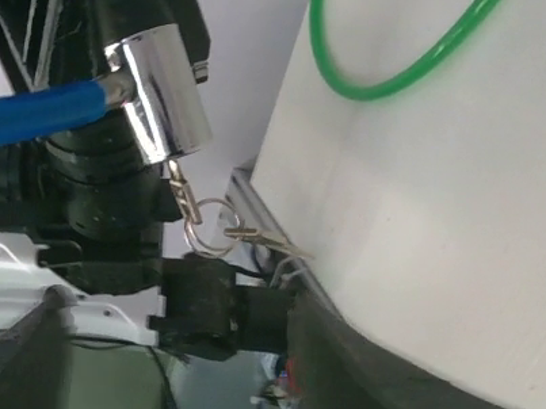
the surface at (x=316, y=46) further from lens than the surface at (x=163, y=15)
yes

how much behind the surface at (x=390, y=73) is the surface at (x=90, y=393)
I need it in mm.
472

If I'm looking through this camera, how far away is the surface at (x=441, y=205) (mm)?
428

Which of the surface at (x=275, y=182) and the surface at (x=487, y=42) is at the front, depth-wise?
surface at (x=487, y=42)

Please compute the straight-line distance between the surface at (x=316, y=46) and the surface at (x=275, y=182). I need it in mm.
158

